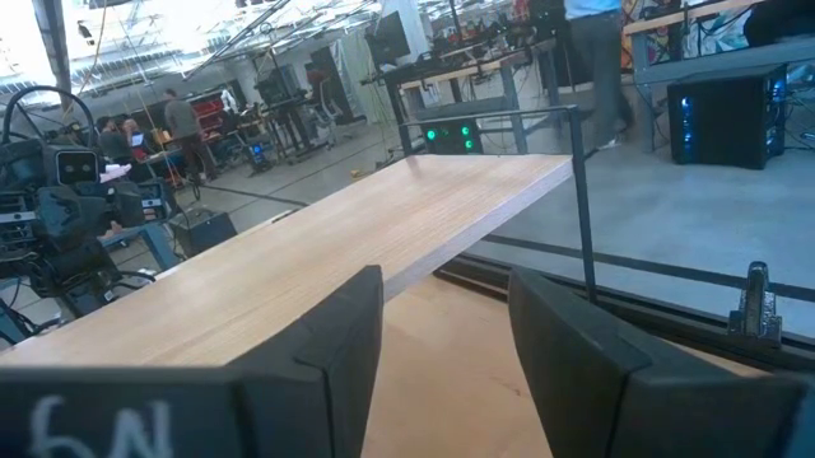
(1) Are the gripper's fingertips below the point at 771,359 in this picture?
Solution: No.
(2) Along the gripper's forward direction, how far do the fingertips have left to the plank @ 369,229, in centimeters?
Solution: 17.4 centimeters.
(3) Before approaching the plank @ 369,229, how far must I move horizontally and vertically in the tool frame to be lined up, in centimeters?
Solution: Left: 3.5 centimeters and down: 4.8 centimeters.
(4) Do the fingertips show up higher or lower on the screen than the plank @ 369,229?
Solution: Lower.
